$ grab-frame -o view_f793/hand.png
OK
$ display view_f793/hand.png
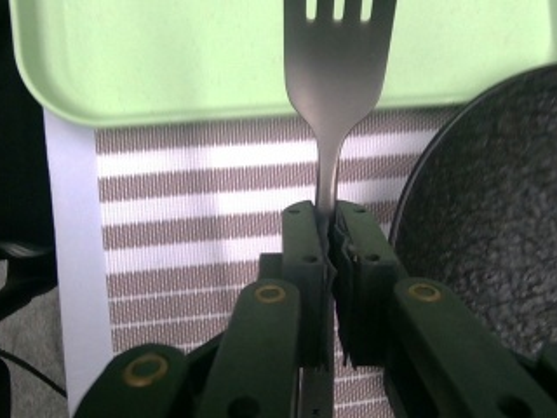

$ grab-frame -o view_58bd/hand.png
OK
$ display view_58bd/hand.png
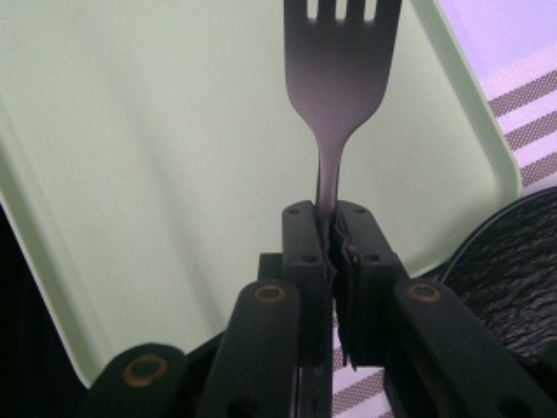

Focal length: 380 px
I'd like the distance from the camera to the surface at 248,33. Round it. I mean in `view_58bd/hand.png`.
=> The depth is 23 centimeters.
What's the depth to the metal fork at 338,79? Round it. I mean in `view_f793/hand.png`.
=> About 10 centimeters.
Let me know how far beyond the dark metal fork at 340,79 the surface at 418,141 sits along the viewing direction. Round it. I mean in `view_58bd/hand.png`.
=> It's 13 centimeters deeper.
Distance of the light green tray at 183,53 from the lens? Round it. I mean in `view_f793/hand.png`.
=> Maybe 18 centimeters.
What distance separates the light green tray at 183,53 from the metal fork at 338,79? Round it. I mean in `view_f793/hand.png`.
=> About 11 centimeters apart.
